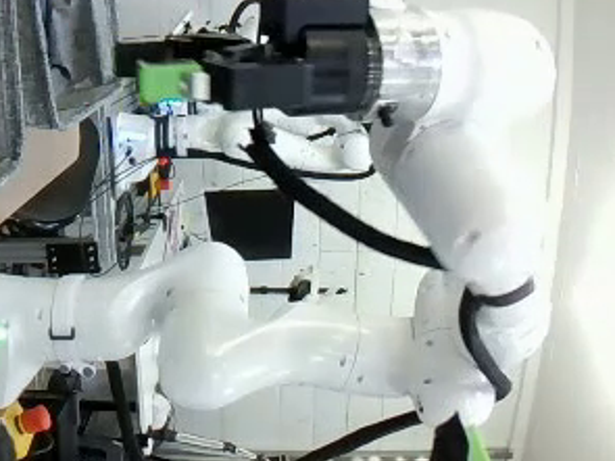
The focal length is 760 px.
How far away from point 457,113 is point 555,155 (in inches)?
131.14

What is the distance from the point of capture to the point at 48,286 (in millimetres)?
927

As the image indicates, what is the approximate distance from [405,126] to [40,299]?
56.0 cm

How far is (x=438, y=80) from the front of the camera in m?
0.526

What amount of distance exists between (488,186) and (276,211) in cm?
212.7

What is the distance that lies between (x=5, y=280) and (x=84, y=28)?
0.346m

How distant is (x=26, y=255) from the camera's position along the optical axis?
201.5 cm

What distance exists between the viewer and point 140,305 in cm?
92.0

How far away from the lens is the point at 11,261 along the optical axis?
2043 mm

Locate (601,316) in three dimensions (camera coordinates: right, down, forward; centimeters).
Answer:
(131.4, 36.6, 318.4)

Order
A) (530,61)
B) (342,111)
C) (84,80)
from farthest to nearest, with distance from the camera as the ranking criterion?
(84,80), (530,61), (342,111)

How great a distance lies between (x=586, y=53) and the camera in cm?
336.4

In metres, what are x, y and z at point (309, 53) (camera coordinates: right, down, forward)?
(0.003, -0.116, 0.488)

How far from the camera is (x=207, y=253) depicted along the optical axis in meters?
0.973

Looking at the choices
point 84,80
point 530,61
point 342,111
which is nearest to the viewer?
point 342,111

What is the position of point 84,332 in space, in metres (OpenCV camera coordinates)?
(-0.274, 0.127, 0.902)

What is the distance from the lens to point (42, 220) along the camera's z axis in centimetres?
152.5

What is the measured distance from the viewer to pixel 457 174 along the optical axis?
1.889 ft

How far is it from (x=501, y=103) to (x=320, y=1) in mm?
168

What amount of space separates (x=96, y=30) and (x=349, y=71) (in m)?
0.521

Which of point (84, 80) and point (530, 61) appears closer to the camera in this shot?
point (530, 61)

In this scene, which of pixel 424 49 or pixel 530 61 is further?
pixel 530 61
